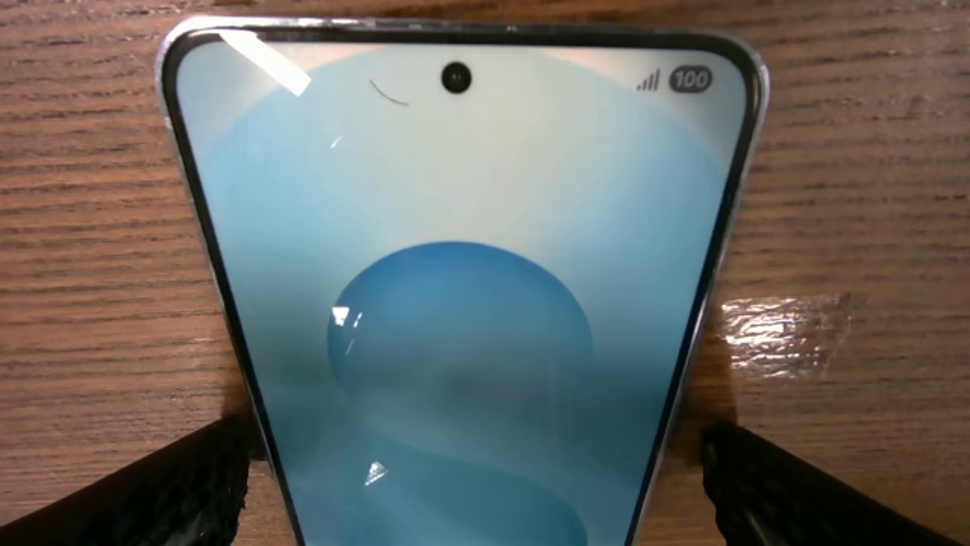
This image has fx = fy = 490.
Q1. The phone at pixel column 472, row 273 — depth in mm?
A1. 74 mm

Q2. In the wrist cam, what up/down offset separates the end effector's pointing axis from the phone at pixel column 472, row 273 in mm?
A2. 40 mm up

Q3. Left/right offset of the phone at pixel column 472, row 273 with respect to the end effector in mm?
A3. 1 mm to the left

